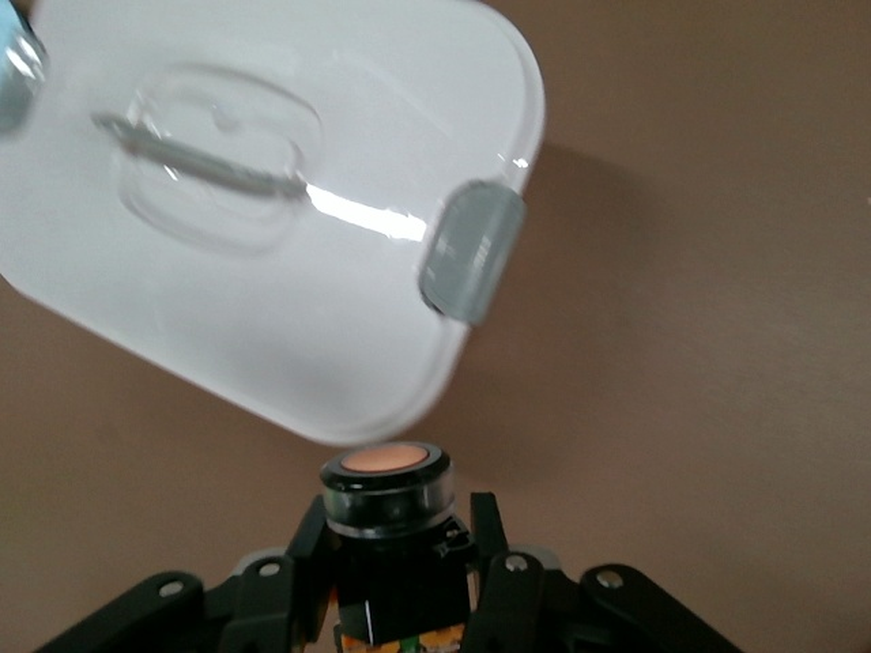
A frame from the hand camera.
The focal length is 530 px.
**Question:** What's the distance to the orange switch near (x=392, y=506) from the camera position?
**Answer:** approximately 5.0 inches

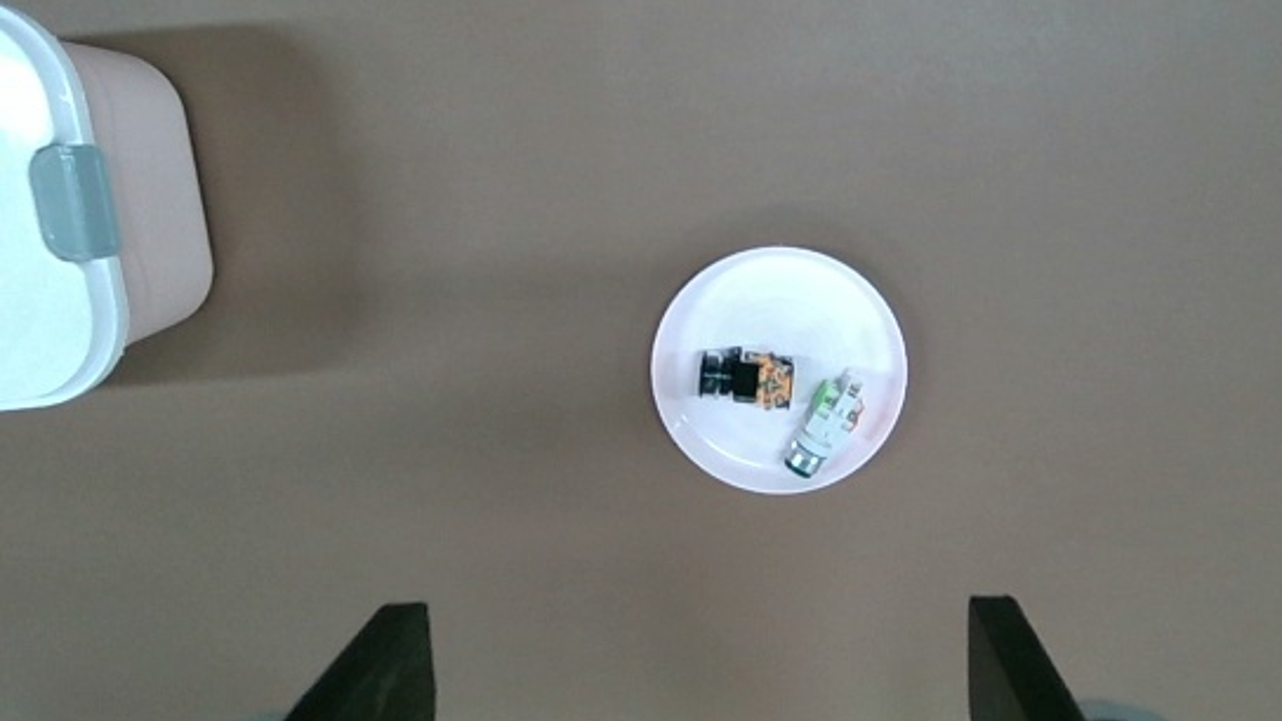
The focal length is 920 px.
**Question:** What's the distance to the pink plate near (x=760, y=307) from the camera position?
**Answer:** approximately 26.1 inches

